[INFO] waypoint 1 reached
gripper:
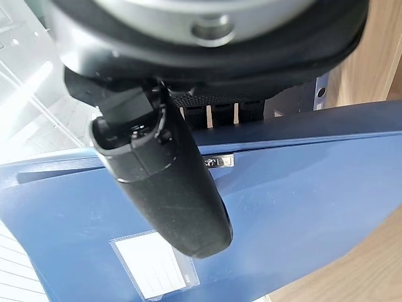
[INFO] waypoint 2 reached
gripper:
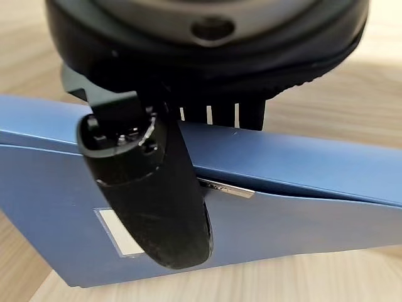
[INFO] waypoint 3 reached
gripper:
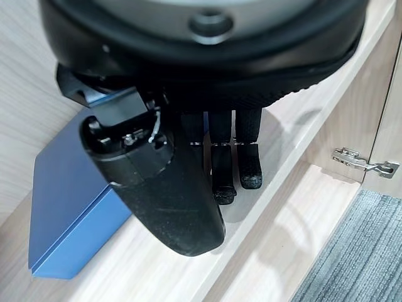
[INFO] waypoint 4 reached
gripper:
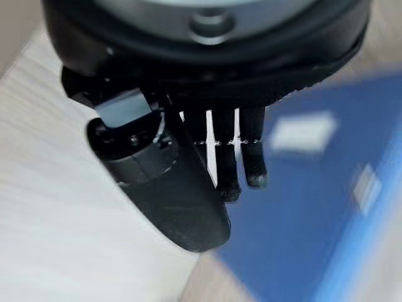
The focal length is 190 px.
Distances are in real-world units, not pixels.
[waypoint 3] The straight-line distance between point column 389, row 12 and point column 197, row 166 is 200 mm.
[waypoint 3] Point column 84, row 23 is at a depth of 39 mm.
